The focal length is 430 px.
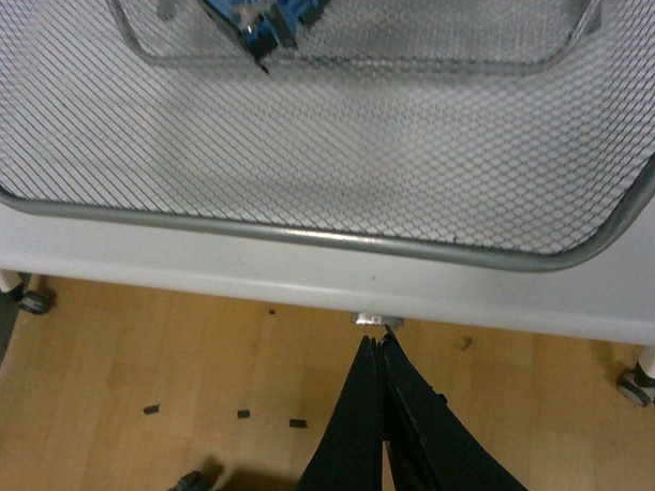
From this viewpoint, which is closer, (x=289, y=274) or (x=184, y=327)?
(x=289, y=274)

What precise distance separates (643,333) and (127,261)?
0.917 ft

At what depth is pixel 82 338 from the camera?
101.9cm

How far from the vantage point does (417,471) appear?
0.224ft

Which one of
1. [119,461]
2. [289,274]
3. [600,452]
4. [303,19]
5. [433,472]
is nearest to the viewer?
[433,472]

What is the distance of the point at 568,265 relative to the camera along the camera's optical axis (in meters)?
0.132

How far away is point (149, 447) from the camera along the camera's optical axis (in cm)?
93.4

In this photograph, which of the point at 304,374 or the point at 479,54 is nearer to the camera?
the point at 479,54

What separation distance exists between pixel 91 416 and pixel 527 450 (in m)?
0.949

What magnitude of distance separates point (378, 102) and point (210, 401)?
861 mm

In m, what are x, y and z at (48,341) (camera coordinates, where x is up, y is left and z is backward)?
(-0.235, 0.682, -1.029)

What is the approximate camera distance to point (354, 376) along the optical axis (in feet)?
0.275

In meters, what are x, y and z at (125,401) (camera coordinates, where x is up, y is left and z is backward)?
(-0.359, 0.463, -0.968)

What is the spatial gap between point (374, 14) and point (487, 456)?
266mm

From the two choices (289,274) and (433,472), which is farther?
(289,274)

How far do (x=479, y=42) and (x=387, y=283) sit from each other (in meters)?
0.151

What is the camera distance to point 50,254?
0.265 metres

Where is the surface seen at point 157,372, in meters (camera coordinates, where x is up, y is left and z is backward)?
(-0.293, 0.392, -0.973)

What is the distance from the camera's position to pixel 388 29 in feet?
0.855

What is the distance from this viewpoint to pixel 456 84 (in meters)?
0.245

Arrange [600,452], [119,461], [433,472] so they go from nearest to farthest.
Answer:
[433,472] < [600,452] < [119,461]

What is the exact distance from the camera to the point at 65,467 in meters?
0.951

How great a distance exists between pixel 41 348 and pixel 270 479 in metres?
0.645
